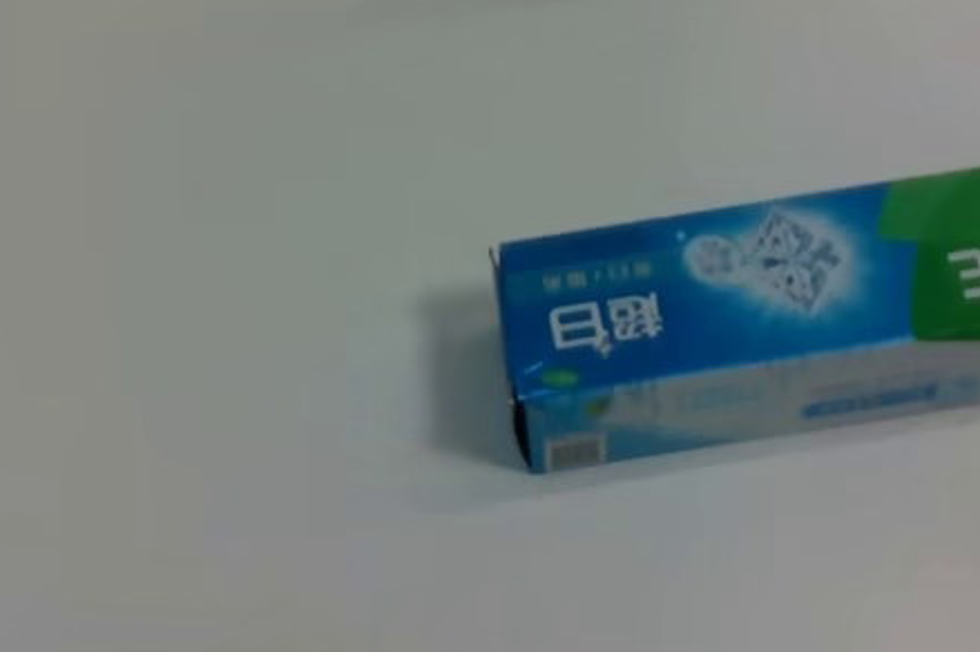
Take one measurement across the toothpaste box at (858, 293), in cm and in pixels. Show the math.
Real span ≈ 6.6 cm
Edge pixels: (842, 190), (879, 417)
Span in pixels = √((879 − 842)² + (417 − 190)²) = 230 px
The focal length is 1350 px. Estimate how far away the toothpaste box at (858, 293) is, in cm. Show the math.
Depth = focal length × real span ÷ span in pixels = 1350 × 6.6 ÷ 230 = 38.7 cm
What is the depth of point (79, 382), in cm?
42.7
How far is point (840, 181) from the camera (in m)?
0.46
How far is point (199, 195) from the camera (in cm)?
47.5
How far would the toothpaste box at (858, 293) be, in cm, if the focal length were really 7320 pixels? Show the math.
Depth = focal length × real span ÷ span in pixels = 7320 × 6.6 ÷ 230 = 210.1 cm
